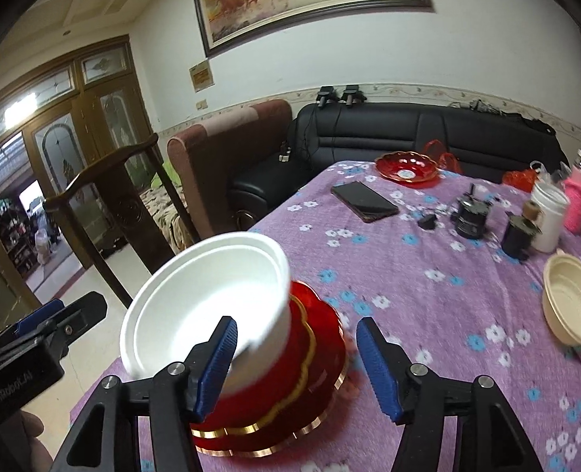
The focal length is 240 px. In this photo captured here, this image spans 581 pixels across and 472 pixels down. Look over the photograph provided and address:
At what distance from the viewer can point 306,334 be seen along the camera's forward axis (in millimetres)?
185

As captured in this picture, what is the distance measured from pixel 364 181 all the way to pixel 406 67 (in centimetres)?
125.7

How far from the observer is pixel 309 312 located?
0.724ft

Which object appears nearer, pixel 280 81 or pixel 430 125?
pixel 430 125

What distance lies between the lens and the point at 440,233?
356 mm

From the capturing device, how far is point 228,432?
124 millimetres

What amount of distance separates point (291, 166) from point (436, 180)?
1.09 m

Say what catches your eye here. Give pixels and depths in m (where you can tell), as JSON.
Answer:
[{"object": "purple flowered cloth", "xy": [419, 285], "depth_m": 0.280}, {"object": "white cup", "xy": [549, 217]}, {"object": "red dish", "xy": [407, 167], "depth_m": 0.573}, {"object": "black phone", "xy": [365, 201], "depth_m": 0.464}, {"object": "cream bowl", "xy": [575, 300]}, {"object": "pink bottle", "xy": [579, 197]}]

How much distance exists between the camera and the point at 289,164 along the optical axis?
58.73 inches

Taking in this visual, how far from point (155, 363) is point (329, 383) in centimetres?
13.6

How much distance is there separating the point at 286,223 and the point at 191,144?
0.94 m

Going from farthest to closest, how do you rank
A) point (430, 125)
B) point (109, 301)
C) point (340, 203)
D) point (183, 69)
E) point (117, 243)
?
point (117, 243) > point (183, 69) > point (109, 301) > point (430, 125) > point (340, 203)

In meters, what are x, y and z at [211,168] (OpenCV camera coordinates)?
(-0.436, -0.378, 1.260)

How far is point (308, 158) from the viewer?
1.54 metres

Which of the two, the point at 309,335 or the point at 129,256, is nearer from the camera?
the point at 309,335

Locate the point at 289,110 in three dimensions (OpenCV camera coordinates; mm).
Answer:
(-12, -980, 1719)

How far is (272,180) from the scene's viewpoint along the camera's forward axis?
135.1cm

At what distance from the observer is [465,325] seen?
0.21 m
